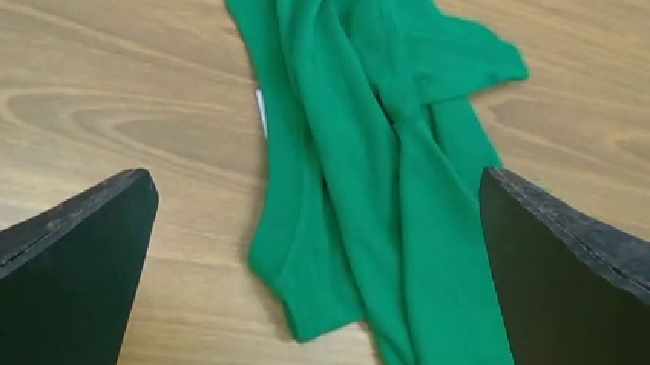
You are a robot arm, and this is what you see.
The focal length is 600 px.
What's the distance to the green cloth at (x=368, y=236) from the camera position? A rough figure will do.
Around 35 cm.
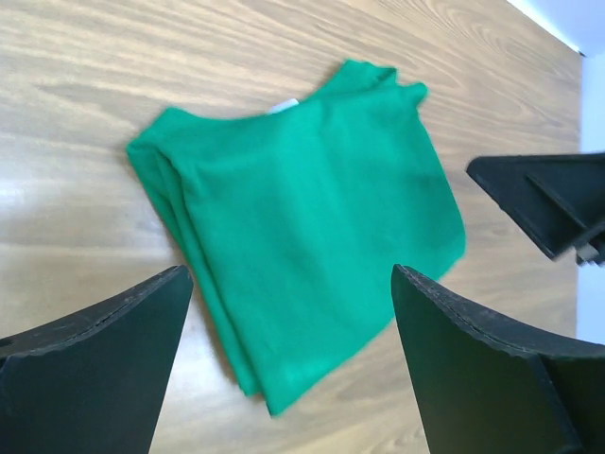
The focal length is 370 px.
What's the distance to the green cloth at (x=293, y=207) from the camera position? A rough figure will do.
Around 25 cm.
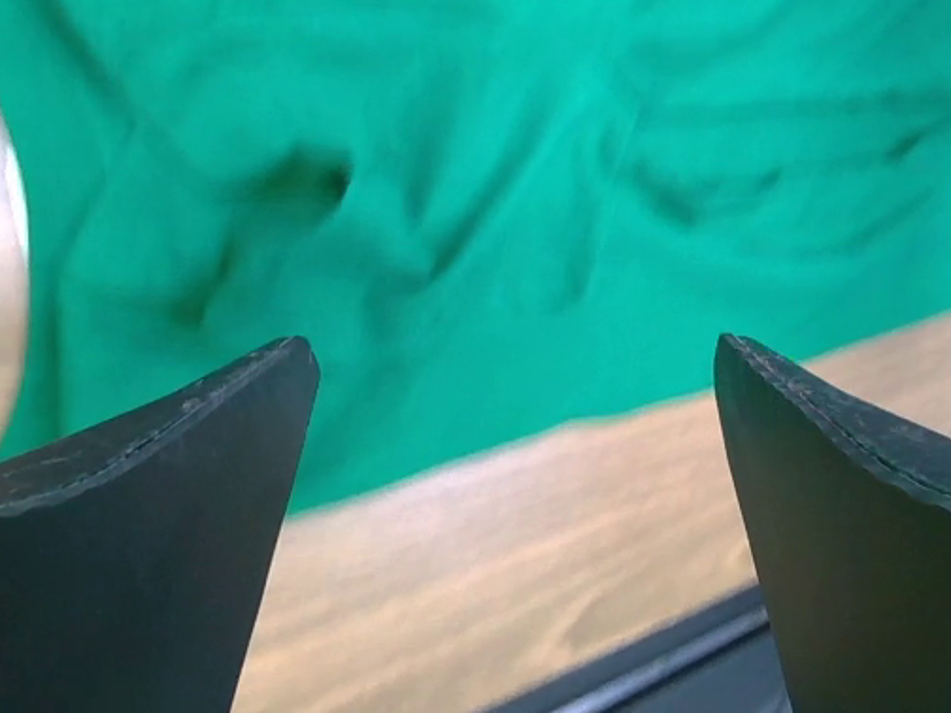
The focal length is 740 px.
What's the distance to the green cloth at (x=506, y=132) from the camera position? A rough figure will do.
Around 29 cm.
